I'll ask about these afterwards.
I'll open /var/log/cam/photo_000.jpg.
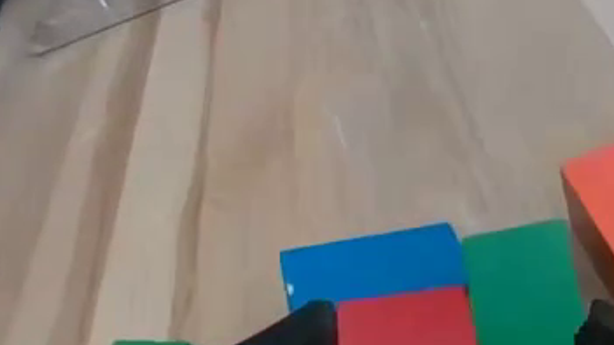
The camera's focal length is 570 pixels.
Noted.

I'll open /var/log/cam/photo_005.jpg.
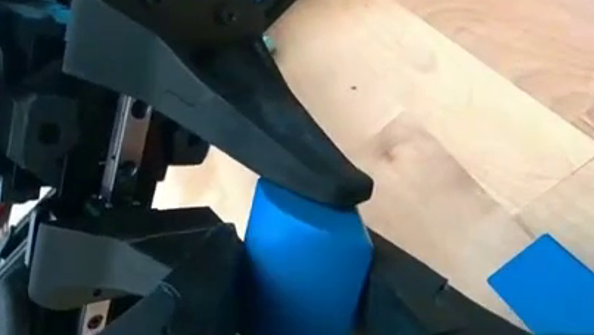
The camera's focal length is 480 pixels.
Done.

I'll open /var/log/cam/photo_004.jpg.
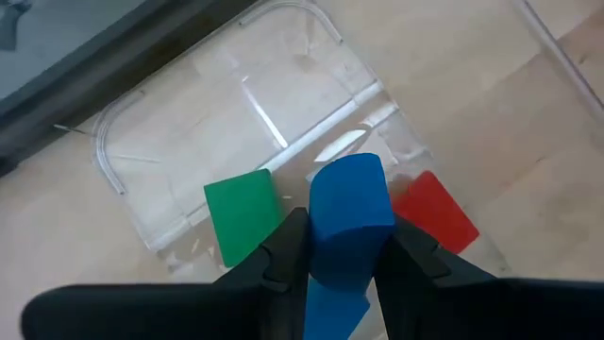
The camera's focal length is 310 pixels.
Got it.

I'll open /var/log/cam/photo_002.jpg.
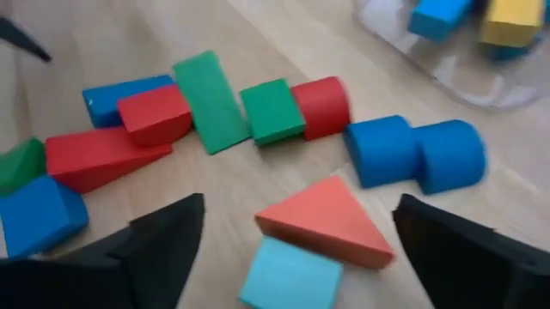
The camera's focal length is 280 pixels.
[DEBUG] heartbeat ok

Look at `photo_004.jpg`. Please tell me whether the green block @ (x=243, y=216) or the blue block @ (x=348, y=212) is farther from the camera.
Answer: green block
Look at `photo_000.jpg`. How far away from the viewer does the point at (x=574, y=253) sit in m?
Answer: 0.165
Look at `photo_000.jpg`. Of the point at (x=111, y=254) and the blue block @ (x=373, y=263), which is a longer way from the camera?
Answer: point at (x=111, y=254)
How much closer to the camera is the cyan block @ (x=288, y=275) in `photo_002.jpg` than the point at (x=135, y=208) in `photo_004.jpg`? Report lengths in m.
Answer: 0.040
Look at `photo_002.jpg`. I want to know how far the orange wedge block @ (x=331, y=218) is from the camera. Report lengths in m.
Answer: 0.117
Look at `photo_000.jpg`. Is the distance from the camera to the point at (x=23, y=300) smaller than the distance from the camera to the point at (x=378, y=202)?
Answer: no
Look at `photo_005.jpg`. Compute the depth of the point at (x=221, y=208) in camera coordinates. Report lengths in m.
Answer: 0.365
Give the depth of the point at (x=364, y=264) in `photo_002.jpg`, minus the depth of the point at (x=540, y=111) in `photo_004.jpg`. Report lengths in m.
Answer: -0.030
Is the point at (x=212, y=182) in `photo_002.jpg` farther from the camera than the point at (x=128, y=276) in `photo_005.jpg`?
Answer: yes
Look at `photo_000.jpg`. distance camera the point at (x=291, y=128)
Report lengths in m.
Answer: 0.273
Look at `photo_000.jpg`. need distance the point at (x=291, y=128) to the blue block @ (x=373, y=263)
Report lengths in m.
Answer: 0.107
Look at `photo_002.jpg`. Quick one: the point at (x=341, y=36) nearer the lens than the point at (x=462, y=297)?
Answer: no
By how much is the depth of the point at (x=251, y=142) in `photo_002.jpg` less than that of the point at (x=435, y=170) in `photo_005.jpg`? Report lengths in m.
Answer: 0.088
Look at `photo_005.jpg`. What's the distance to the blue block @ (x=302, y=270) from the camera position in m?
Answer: 0.084
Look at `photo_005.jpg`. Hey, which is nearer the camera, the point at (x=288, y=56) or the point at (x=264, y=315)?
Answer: point at (x=264, y=315)
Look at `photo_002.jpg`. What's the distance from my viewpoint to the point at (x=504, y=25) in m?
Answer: 0.164
